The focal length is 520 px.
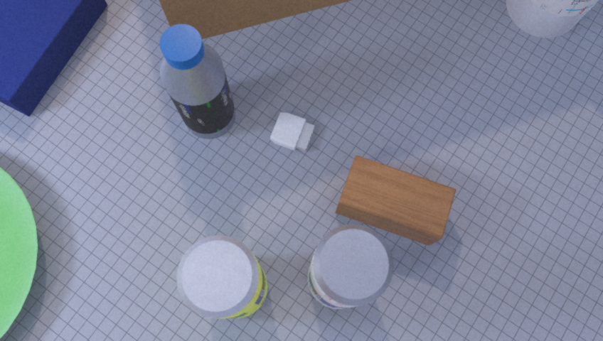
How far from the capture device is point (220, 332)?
0.454 m

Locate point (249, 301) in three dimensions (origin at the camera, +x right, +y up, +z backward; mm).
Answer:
(-33, -84, -335)

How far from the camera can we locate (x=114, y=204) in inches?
19.01

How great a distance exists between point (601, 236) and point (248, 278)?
34.2cm

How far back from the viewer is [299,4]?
1.717ft

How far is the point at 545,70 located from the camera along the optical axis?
1.729 feet

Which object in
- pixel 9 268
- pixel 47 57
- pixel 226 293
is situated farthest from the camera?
pixel 47 57

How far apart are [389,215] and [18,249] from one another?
1.052 ft

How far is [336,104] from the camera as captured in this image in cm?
51.3

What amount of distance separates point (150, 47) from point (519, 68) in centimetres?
37.1

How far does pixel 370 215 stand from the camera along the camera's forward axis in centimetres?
44.4

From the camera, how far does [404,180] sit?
0.443 meters

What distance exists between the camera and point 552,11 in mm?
495

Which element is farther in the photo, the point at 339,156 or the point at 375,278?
the point at 339,156

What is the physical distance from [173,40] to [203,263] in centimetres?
16.0

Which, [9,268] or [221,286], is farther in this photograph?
[9,268]

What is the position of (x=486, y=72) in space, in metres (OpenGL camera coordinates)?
(0.185, 0.099, -0.525)
